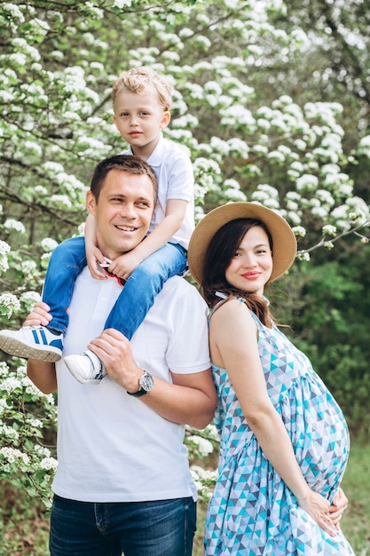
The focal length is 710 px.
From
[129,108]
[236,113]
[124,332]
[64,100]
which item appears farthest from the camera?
[236,113]

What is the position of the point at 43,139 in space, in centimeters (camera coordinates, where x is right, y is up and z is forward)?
(-98, 96, 496)

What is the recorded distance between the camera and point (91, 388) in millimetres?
2336

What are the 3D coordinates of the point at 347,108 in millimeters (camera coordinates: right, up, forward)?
(2327, 2423, 10211)

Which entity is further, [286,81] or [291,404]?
[286,81]

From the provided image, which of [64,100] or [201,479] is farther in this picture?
[64,100]

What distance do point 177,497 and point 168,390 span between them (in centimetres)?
34

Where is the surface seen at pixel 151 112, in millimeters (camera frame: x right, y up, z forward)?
(-153, 751, 3234)

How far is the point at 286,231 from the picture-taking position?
2.68 m

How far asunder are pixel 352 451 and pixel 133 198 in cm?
735

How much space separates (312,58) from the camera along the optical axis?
10039 millimetres

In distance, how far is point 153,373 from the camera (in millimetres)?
2350

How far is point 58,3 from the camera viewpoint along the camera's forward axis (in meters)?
4.22

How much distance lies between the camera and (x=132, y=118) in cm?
320

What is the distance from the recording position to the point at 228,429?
2467mm

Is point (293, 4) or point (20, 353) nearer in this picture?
point (20, 353)

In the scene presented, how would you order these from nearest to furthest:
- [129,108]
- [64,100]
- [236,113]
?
1. [129,108]
2. [64,100]
3. [236,113]

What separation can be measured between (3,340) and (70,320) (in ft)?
0.81

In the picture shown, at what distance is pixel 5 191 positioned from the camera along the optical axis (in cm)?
509

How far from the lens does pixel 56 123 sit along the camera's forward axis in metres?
5.06

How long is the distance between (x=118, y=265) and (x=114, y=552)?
971mm

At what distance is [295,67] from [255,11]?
3.97 meters

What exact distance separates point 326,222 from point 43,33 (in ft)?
9.03
